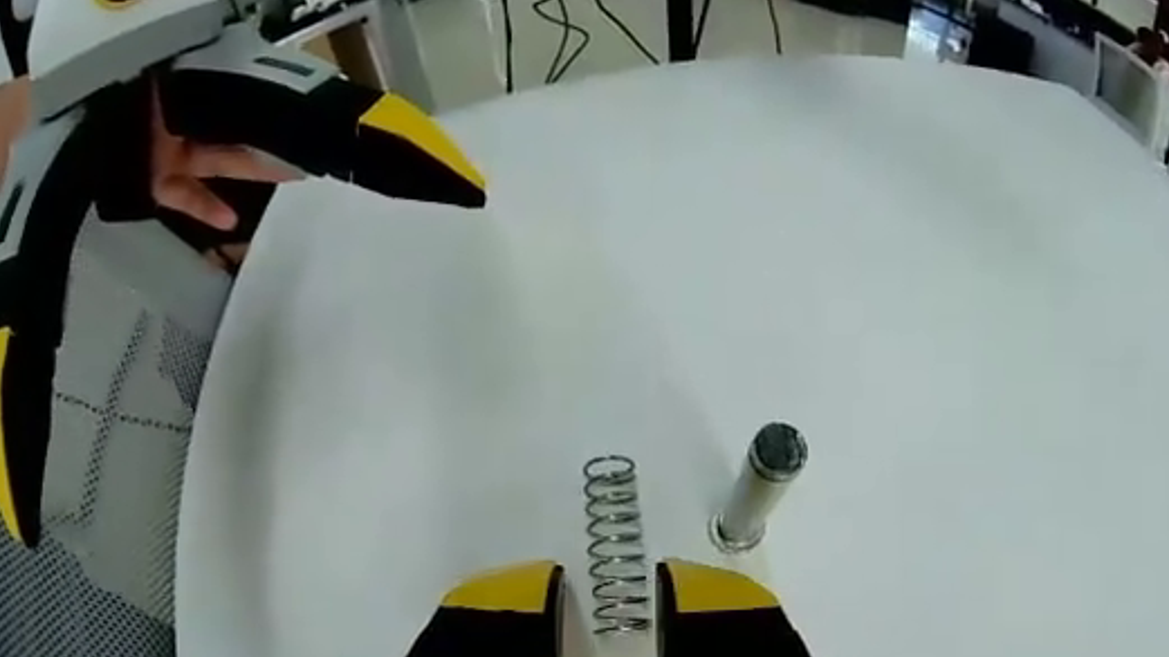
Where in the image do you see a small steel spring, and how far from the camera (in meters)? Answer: column 618, row 537, 0.13 m
